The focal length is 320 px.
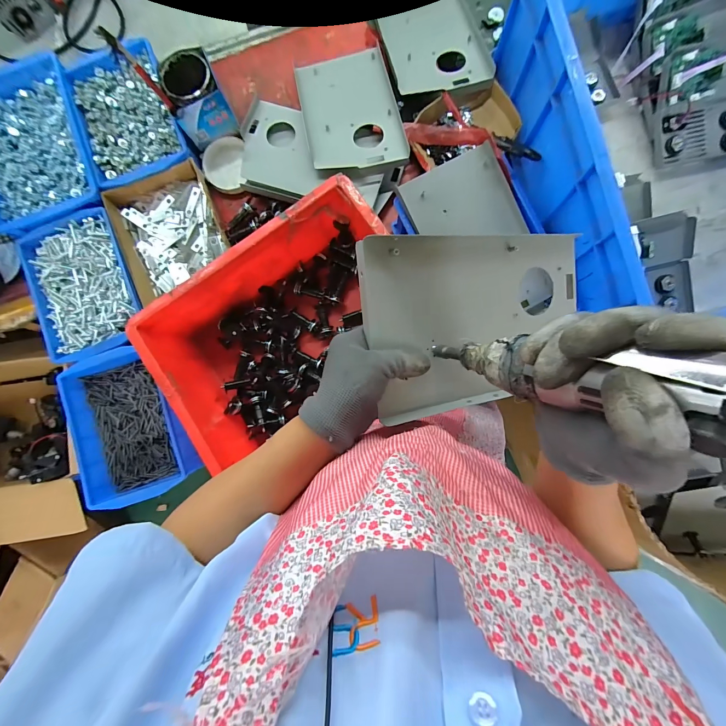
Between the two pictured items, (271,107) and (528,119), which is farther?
(271,107)

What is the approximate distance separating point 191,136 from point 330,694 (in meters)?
0.776

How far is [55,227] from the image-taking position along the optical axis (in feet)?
1.886

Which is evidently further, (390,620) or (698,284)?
(698,284)

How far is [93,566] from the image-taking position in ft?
0.655

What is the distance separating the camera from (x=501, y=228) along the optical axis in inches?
20.27

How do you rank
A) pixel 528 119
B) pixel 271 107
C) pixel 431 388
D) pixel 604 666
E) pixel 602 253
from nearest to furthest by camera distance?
pixel 604 666, pixel 431 388, pixel 602 253, pixel 528 119, pixel 271 107

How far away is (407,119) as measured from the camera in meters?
0.613

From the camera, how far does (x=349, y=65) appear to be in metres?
0.595

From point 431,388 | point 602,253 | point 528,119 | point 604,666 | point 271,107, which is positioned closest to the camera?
point 604,666

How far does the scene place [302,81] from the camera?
0.596 m

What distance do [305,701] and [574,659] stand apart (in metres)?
0.114

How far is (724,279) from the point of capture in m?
0.540

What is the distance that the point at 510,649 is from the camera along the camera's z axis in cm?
12.6

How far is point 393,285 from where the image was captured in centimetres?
29.0

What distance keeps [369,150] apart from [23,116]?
67.4 cm

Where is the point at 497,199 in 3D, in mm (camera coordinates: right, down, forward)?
(217, -264, 509)

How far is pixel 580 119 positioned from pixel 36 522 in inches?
73.54

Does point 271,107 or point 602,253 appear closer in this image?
point 602,253

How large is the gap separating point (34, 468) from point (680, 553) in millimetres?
1739

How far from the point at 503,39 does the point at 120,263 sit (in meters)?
0.770

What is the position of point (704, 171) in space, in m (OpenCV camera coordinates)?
(0.593, -0.333, 0.548)

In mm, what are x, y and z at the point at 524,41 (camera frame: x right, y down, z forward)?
(244, -486, 478)
